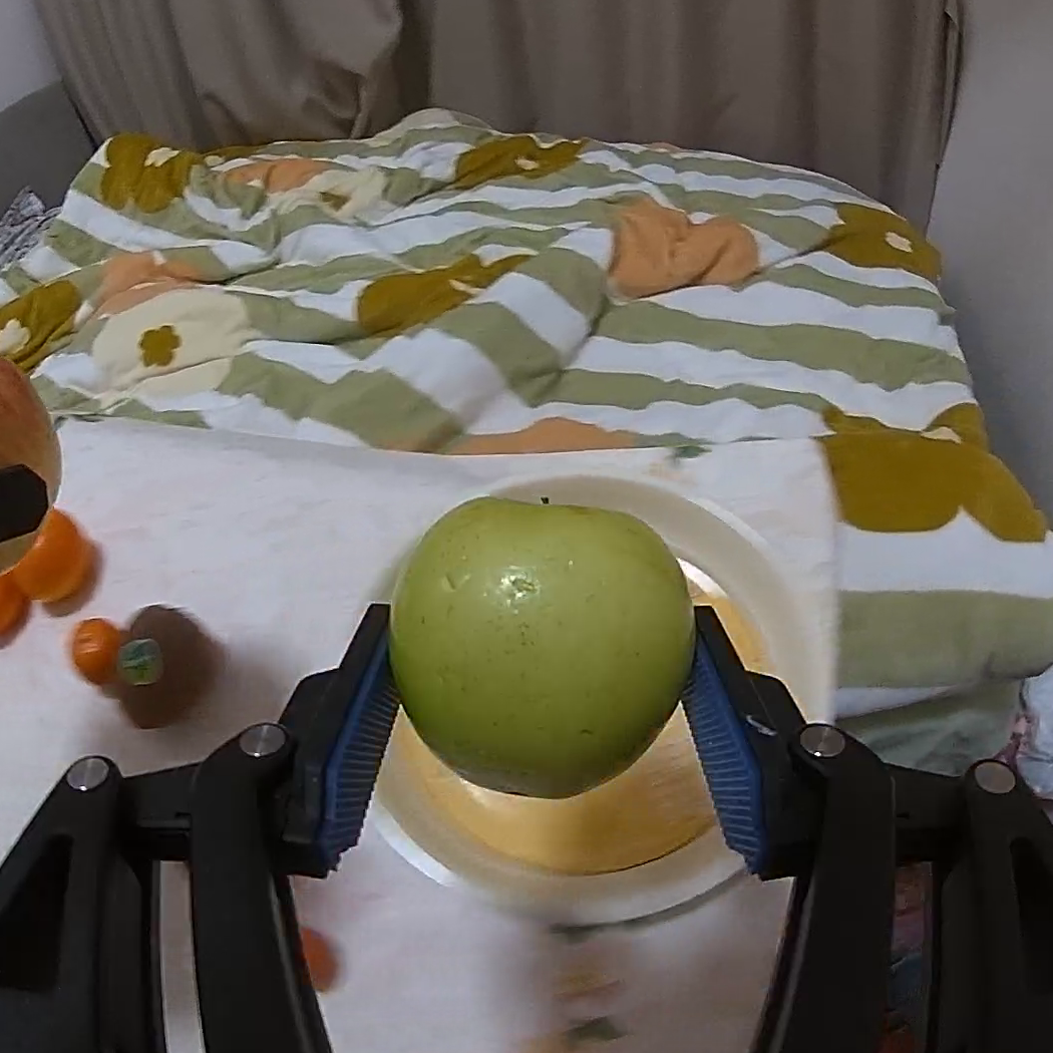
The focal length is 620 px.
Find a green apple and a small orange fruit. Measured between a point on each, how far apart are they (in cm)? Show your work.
Green apple: pixel (538, 625), depth ≈ 9.0 cm
Small orange fruit: pixel (53, 571), depth ≈ 27.2 cm
Difference in the image plane ≈ 28.2 cm
Depth difference = 27.2 - 9.0 = 18.2 cm
Straight-line distance = √(difference in the image plane² + depth difference²) = √(28.2² + 18.2²) = 33.6 cm
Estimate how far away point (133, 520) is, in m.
0.332
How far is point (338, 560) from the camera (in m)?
0.309
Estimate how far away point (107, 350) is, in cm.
72.6
